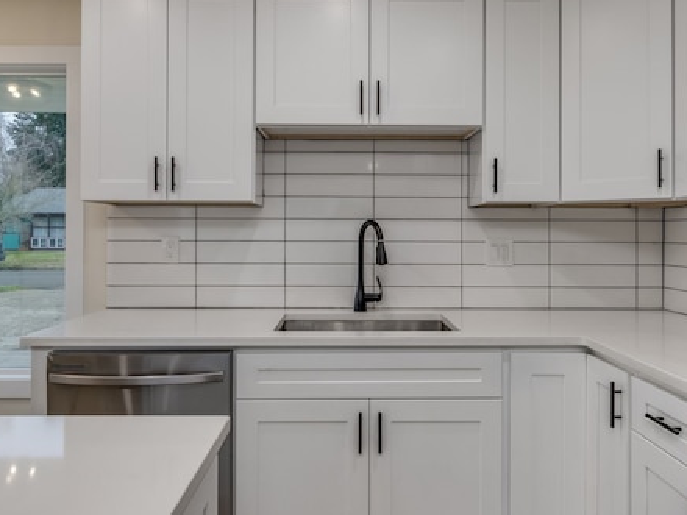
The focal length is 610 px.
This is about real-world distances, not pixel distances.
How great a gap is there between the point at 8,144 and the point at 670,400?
282cm

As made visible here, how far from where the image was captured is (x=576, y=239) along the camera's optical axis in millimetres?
2674

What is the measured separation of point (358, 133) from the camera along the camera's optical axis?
2525mm

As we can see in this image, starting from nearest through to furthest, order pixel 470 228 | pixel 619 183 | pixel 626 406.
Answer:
pixel 626 406 < pixel 619 183 < pixel 470 228

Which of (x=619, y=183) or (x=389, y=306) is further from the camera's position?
(x=389, y=306)

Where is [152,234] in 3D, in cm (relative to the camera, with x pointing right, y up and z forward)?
(-84, 10, 268)

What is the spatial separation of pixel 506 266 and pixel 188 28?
5.39 ft

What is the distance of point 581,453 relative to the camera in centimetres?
205

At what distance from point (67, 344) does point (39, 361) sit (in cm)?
12

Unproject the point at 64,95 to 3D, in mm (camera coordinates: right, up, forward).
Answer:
(-1281, 745, 2792)

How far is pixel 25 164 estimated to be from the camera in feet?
9.19

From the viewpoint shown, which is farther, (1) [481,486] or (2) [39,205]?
(2) [39,205]

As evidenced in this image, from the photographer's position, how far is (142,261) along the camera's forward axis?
106 inches

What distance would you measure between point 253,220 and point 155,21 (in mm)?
889

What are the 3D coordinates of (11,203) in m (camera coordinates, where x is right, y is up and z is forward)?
(-1.52, 0.25, 2.81)

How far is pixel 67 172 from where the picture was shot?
2708mm

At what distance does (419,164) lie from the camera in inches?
104

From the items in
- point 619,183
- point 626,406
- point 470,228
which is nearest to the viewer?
point 626,406

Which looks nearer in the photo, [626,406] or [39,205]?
[626,406]

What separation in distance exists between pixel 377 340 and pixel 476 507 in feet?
2.17

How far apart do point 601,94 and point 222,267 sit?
5.53 feet

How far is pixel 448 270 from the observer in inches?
106

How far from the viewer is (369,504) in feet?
6.82
